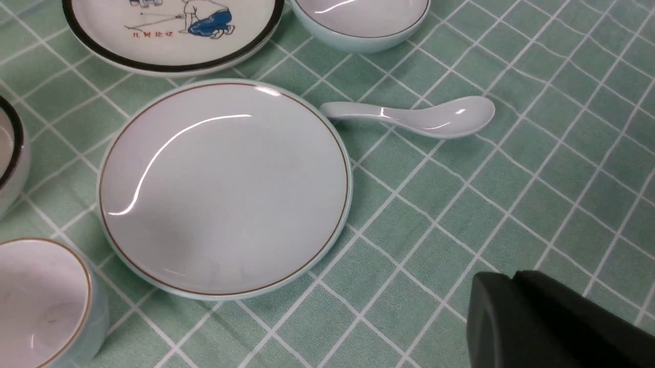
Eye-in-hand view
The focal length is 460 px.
**Question:** Please work out how wide the white plate at (226, 183) is.
a) 0.088 m b) 0.177 m
**Answer:** b

**Question:** Could you estimate how far the plain spoon is from the camera?
a) 0.389 m b) 0.137 m c) 0.231 m
**Answer:** a

**Question:** Distance from the white plate at (226, 183) to the plain spoon at (451, 120)?
a) 0.089 m b) 0.192 m
**Answer:** b

